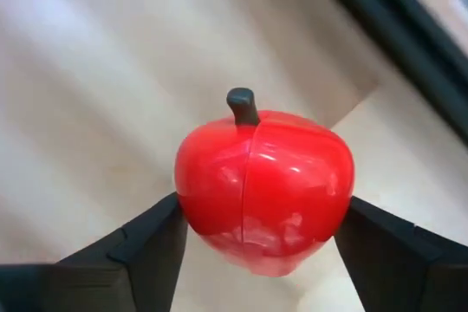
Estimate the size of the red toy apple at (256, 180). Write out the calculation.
True size ≈ 5.5 cm
Edge pixels: (185, 138), (336, 228)
Size in the image = √((336 - 185)² + (228 - 138)²) = 176 px
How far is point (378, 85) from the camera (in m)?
0.148
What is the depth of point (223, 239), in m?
0.085
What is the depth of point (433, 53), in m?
0.129
